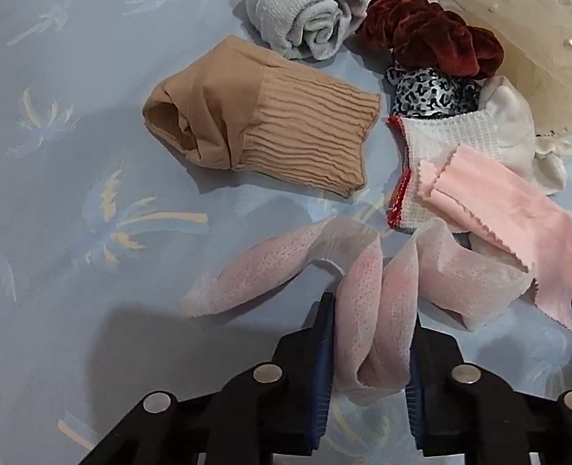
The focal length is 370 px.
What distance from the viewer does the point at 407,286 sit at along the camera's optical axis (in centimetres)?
10.6

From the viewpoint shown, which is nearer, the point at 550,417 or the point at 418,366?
the point at 550,417

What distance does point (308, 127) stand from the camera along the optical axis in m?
0.129

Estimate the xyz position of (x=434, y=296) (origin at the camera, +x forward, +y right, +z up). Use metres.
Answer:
(0.129, 0.055, -0.025)

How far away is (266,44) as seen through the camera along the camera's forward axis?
0.178m

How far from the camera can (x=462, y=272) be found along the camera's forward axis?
0.401 ft

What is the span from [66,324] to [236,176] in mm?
91

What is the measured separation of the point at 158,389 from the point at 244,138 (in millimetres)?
92

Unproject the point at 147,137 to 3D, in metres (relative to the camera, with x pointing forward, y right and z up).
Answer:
(0.153, -0.063, 0.040)

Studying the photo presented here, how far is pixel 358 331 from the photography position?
101mm

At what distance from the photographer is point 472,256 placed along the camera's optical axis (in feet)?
0.398

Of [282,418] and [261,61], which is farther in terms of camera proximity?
[261,61]

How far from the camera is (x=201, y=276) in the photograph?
0.133 meters

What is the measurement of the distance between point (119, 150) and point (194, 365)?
0.094 m

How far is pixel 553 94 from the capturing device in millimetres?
129

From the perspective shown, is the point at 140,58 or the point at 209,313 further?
the point at 140,58

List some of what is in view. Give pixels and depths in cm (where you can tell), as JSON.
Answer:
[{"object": "blue sheet", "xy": [32, 237]}, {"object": "beige sock", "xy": [254, 116], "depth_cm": 12.1}, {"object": "pale pink mesh cloth", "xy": [379, 291]}]

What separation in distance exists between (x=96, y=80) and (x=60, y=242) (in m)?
0.086
